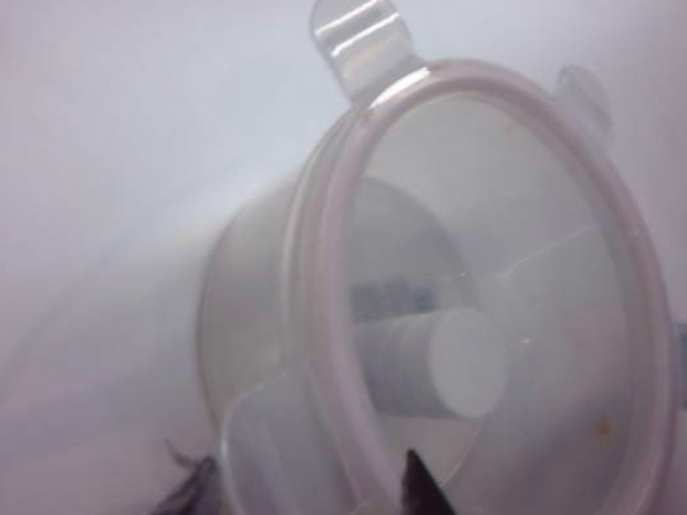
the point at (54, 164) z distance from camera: 18 cm.
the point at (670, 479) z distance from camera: 34 cm.
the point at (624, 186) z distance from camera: 21 cm.
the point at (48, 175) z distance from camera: 18 cm.
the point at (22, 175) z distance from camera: 17 cm.
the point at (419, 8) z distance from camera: 30 cm.
